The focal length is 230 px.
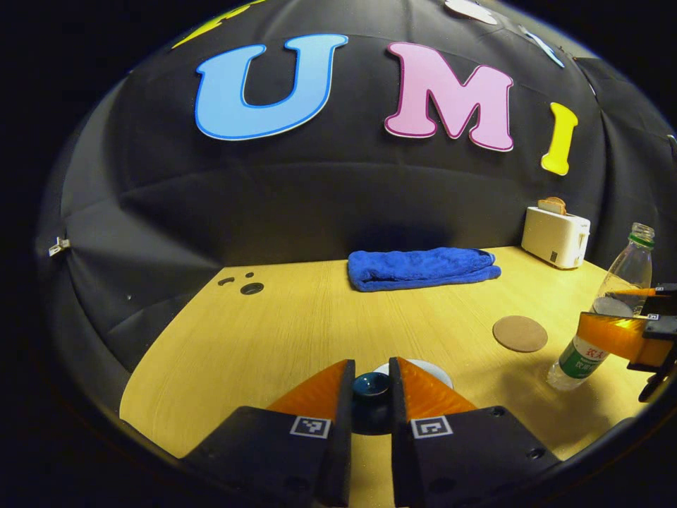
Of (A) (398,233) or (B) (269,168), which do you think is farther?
(A) (398,233)

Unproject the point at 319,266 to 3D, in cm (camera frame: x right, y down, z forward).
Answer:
(-5.0, 3.5, 57.2)

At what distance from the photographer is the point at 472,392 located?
0.17 m

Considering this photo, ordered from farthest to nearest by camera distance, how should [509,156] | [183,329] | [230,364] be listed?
[509,156] > [183,329] > [230,364]

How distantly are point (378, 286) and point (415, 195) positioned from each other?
10.02 inches

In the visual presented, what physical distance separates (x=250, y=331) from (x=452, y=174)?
0.56 m

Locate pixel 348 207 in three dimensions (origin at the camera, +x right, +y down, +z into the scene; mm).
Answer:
(20, -118, 500)

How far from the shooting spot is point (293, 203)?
1.592 feet

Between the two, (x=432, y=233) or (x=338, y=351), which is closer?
(x=338, y=351)

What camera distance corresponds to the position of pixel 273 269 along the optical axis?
0.57 meters

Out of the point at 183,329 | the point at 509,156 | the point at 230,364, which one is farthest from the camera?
the point at 509,156

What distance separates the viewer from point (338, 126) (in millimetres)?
387

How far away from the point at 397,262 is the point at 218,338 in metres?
0.41

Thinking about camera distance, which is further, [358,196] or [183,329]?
[358,196]

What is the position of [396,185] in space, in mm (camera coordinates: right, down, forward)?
(127, -174, 471)

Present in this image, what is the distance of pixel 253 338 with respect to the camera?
1.025 feet

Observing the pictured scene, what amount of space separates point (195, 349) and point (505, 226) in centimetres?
82.7

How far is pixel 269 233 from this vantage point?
1.730ft

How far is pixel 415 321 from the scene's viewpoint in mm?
327

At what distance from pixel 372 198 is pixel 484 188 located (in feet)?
1.00

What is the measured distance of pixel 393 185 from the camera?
0.47 meters

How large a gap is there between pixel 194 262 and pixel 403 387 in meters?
0.61

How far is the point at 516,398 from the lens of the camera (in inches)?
5.39
